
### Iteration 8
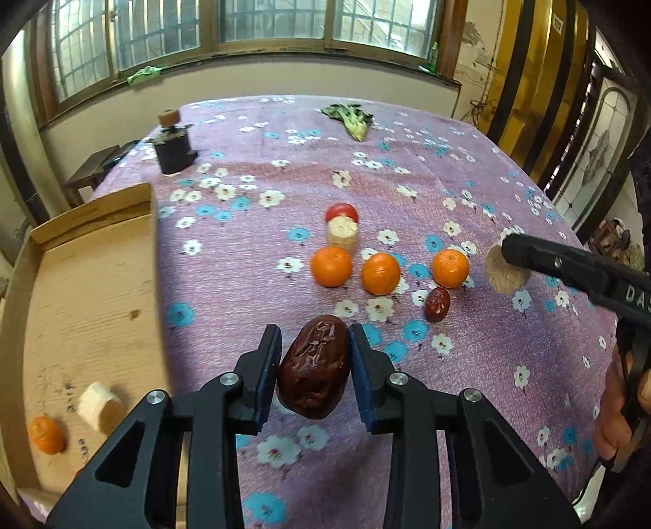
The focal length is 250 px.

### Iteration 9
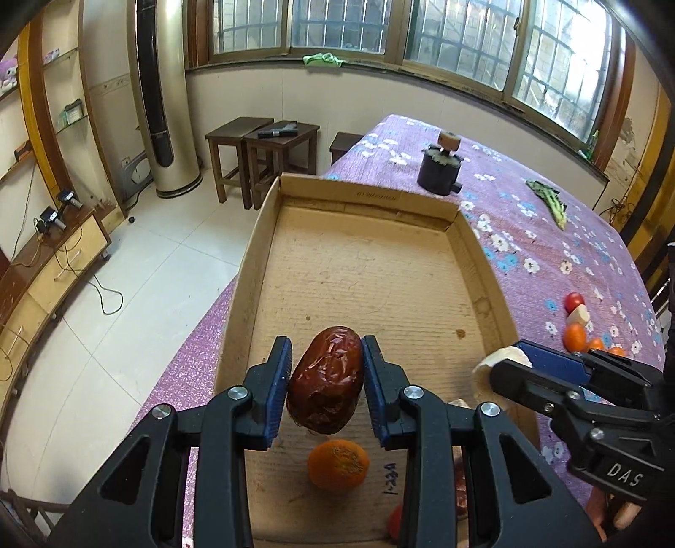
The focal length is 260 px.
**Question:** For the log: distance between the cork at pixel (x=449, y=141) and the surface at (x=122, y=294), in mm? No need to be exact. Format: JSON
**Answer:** {"result_mm": 1455}

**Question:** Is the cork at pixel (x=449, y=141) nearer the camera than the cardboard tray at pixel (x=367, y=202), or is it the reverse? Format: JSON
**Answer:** {"result": "cardboard tray"}

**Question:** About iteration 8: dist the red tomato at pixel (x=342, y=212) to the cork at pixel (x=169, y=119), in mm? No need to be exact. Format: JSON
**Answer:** {"result_mm": 279}

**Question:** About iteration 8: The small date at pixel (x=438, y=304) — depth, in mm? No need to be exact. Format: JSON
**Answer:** {"result_mm": 181}

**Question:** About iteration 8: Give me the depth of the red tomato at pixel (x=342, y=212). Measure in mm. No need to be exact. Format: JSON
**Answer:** {"result_mm": 231}

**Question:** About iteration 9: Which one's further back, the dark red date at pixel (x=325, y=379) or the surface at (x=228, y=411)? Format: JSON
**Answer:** {"result": "dark red date at pixel (x=325, y=379)"}

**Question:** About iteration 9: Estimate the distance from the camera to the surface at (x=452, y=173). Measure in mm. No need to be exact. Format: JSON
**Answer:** {"result_mm": 323}

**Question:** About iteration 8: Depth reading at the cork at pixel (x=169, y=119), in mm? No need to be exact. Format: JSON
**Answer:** {"result_mm": 264}

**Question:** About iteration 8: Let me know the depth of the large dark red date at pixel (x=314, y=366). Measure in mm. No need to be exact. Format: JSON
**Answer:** {"result_mm": 95}

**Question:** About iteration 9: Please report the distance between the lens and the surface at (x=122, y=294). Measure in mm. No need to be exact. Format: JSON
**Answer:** {"result_mm": 1048}

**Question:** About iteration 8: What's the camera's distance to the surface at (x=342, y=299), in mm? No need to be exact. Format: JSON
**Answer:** {"result_mm": 200}

